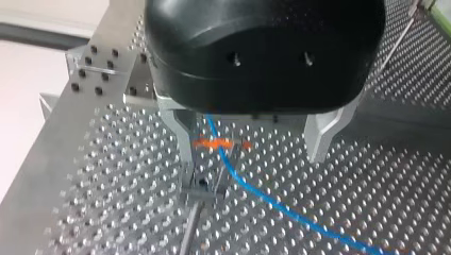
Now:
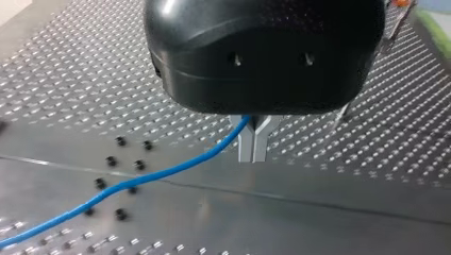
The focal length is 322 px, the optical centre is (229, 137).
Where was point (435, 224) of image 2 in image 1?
out of view
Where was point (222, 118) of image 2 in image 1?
hidden
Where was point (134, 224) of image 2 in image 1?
[283, 125]
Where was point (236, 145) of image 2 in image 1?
hidden
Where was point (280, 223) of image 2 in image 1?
[367, 128]
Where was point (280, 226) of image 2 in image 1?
[367, 129]
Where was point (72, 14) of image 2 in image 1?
out of view
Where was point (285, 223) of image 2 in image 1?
[370, 128]
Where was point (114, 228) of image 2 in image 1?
[273, 127]
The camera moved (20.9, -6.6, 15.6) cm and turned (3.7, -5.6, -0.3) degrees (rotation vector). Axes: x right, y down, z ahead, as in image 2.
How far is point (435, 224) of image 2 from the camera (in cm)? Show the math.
Match in image 1: out of view, so can't triangulate
Depth ≈ 34.5 cm
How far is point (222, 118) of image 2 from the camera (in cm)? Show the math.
Match in image 1: hidden, so can't triangulate
Depth ≈ 42.2 cm
